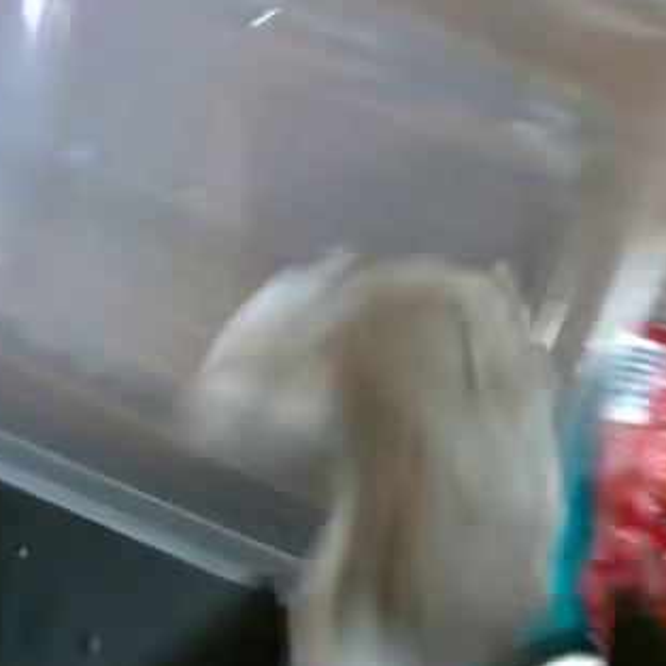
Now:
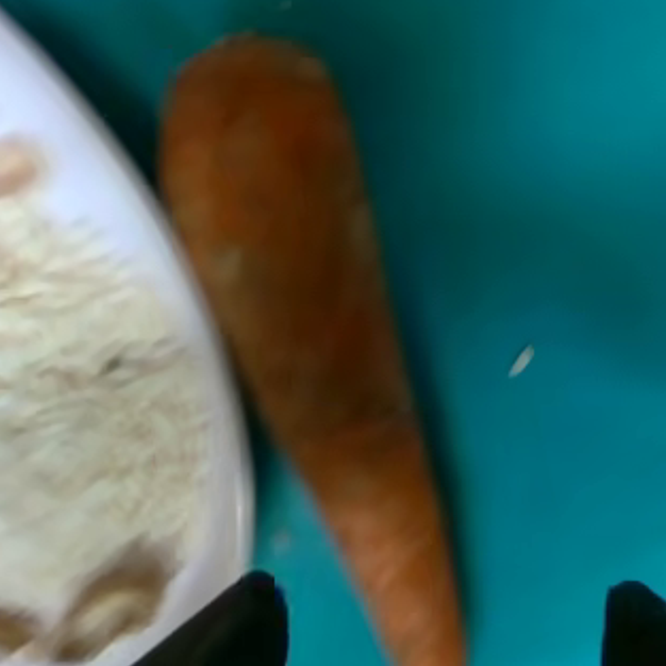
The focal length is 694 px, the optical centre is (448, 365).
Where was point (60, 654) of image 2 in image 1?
out of view
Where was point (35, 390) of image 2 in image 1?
out of view
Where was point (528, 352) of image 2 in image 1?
out of view
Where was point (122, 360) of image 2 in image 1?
out of view
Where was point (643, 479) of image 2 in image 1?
out of view
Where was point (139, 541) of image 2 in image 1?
out of view
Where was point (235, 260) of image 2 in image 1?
out of view
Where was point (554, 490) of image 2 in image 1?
out of view
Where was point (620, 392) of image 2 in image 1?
out of view
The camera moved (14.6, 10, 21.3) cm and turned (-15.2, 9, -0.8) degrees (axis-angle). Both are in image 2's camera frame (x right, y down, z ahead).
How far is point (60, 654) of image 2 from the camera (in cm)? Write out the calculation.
In image 1: out of view, so can't triangulate
Depth by eye ≈ 13.6 cm
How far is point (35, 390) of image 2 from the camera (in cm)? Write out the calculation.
In image 1: out of view, so can't triangulate
Depth by eye ≈ 11.7 cm
